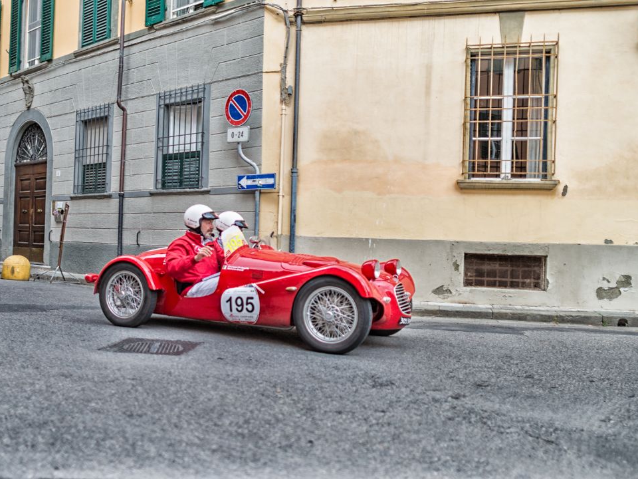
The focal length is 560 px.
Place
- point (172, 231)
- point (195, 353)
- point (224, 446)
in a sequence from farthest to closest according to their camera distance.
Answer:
point (172, 231), point (195, 353), point (224, 446)

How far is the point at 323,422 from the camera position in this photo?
9.23 ft

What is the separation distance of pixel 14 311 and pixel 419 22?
24.7 feet

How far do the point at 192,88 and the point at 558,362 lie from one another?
28.3 ft

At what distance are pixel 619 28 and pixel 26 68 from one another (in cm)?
1331

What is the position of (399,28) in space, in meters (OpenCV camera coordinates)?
(1.36, -3.55, 9.50)

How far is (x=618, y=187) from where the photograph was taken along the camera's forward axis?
885 cm

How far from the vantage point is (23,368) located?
138 inches

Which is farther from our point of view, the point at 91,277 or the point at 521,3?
the point at 521,3

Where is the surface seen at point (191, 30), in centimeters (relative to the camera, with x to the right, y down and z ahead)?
(-251, -410, 1090)

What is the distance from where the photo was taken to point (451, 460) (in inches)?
96.5

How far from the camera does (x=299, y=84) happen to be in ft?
32.3

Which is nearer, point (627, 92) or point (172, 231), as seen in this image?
point (627, 92)

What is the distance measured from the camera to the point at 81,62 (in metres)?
12.8

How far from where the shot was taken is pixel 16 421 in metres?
2.57

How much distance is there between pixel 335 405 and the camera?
10.1 ft

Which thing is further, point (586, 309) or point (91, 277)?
point (586, 309)

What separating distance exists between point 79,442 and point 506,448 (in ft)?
6.30

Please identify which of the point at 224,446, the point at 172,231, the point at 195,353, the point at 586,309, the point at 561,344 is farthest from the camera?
the point at 172,231

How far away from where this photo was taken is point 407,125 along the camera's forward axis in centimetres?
942

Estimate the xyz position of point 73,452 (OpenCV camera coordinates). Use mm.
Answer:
(-1017, 883, 2274)

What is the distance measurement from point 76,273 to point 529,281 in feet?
30.3

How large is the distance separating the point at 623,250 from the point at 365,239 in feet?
12.9
